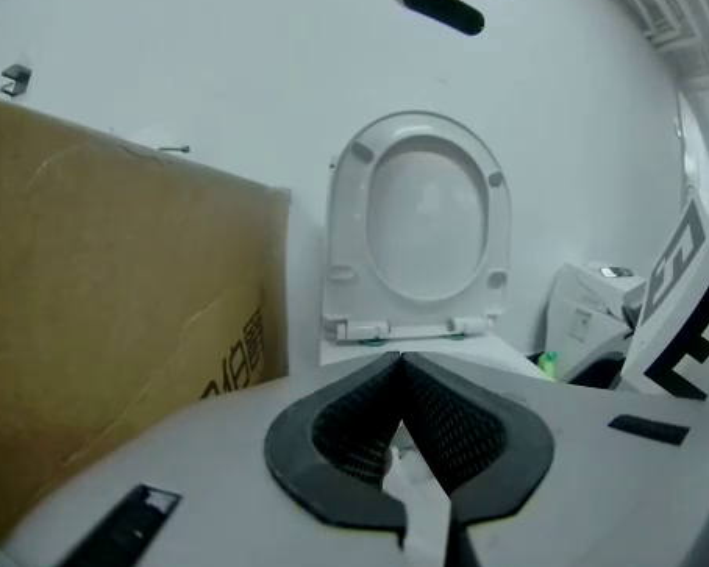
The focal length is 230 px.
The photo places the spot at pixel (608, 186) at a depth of 23.8 in.
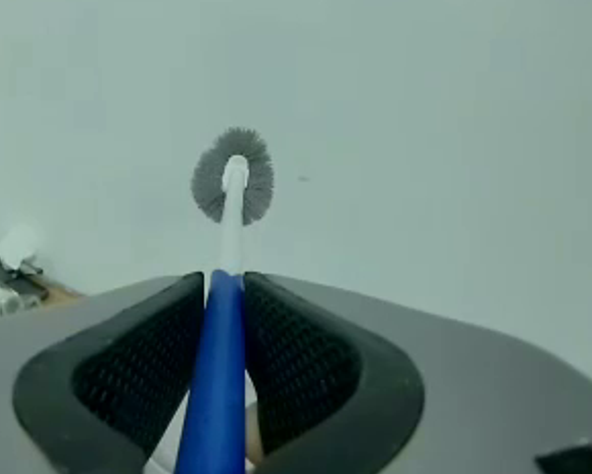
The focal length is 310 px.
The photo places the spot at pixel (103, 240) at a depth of 27.0 in.
